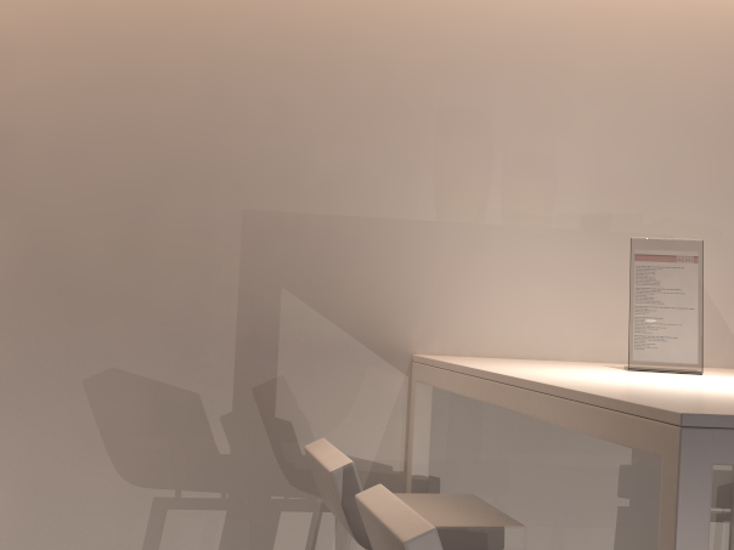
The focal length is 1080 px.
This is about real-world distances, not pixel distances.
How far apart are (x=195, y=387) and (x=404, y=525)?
123cm

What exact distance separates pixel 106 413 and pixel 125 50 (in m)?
0.96

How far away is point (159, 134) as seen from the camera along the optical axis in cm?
284

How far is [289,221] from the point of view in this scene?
290 cm

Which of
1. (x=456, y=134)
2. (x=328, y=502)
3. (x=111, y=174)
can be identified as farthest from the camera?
(x=456, y=134)

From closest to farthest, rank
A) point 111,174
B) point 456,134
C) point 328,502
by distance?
point 328,502 → point 111,174 → point 456,134

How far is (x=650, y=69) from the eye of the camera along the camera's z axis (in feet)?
10.2

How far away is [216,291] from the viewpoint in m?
2.86

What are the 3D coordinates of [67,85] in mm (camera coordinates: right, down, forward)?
(-787, -499, 2792)

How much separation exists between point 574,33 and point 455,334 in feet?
2.97

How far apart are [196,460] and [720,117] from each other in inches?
69.2

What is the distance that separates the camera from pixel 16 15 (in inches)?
109

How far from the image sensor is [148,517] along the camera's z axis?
2810 millimetres

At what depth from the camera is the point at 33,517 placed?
275 centimetres

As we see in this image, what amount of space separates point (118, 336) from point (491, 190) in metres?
1.10

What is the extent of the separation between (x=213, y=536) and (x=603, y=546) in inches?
43.1

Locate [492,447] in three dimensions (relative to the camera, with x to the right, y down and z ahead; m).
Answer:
(0.35, 0.48, 3.00)

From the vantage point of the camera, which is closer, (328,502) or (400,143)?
(328,502)

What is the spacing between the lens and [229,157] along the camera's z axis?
2873 millimetres

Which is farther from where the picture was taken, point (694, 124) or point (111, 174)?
point (694, 124)

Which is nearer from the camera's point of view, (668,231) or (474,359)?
(474,359)

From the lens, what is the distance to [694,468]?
150cm

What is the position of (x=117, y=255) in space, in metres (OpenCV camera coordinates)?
(-0.66, -0.05, 2.81)
